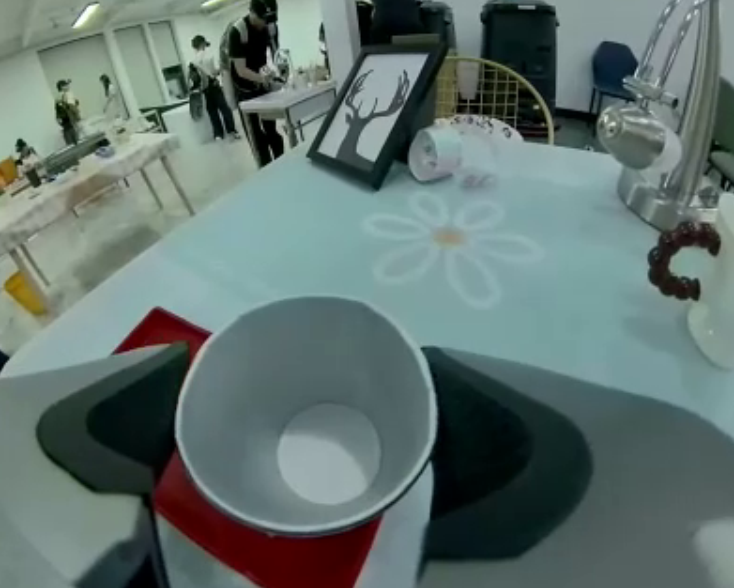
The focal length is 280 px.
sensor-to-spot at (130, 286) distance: 23 cm
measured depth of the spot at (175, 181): 164 cm
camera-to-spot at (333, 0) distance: 149 cm
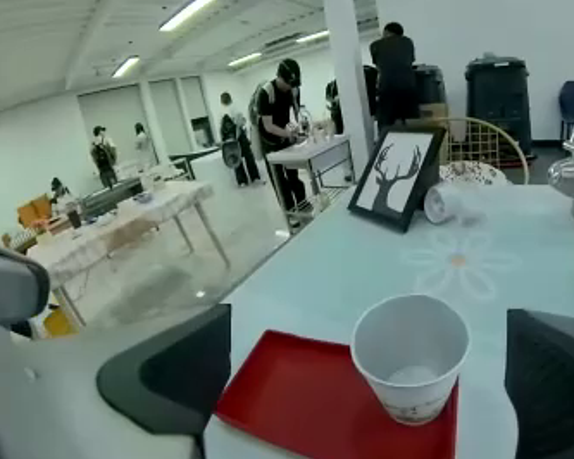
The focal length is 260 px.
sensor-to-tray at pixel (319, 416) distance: 21 cm
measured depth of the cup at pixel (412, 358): 20 cm
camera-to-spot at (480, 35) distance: 173 cm
